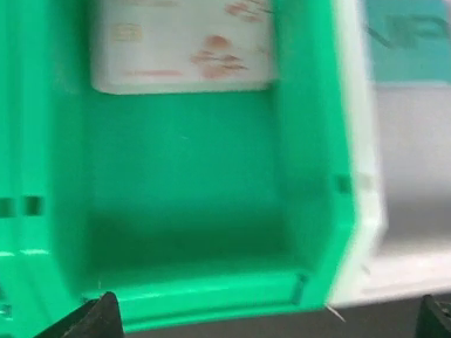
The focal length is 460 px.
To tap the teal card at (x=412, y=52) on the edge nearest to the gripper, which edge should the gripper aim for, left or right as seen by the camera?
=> left
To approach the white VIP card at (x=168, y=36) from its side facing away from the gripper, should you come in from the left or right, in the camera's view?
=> left
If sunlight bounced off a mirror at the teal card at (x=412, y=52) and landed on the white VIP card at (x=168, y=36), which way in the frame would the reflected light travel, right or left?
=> left
